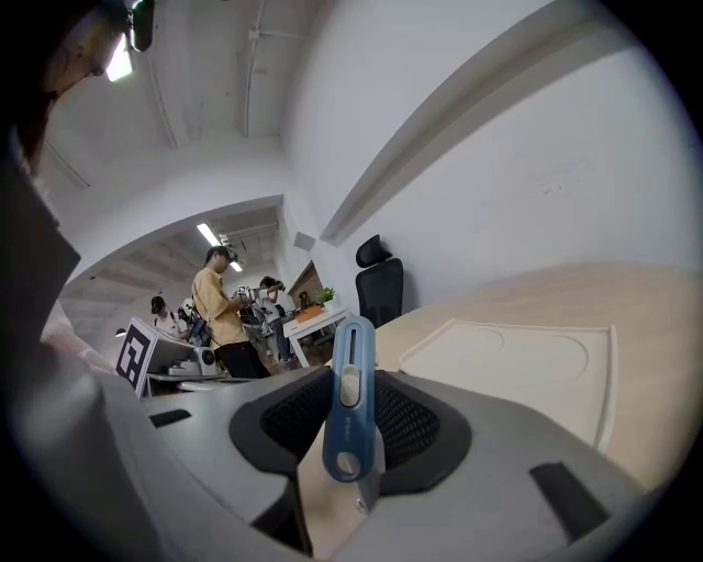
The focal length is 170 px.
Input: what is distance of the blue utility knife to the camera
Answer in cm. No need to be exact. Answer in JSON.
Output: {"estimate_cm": 8}
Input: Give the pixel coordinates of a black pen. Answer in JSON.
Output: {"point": null}
